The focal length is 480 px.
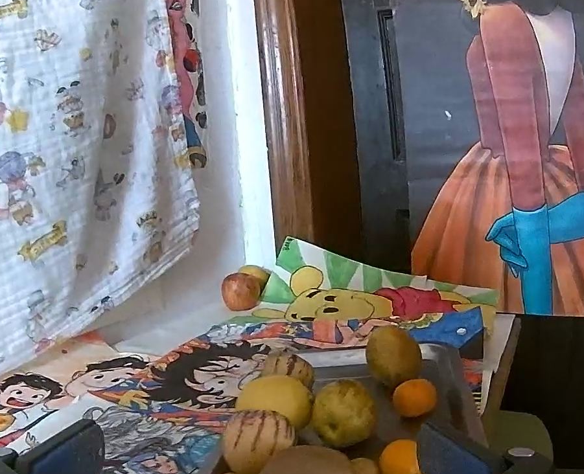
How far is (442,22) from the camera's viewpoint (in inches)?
34.41

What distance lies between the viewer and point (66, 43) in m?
0.514

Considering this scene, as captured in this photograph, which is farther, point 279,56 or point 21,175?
point 279,56

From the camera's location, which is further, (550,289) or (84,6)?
(550,289)

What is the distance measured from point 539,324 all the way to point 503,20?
0.608m

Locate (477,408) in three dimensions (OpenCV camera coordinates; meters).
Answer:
(0.147, 0.129, 0.343)

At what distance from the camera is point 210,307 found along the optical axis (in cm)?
76.9

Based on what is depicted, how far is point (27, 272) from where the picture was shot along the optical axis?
0.480 meters

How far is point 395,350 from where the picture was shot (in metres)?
0.425

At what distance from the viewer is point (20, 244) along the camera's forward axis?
473mm

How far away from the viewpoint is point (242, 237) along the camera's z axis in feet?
2.862

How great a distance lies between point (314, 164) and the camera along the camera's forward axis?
0.828 m

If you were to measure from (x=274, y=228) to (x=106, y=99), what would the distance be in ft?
1.215

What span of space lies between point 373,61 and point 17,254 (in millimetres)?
758

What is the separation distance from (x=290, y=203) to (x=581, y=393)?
0.724 m

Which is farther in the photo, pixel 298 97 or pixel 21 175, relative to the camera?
pixel 298 97

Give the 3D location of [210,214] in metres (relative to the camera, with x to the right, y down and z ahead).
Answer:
(-0.135, -0.039, 0.804)
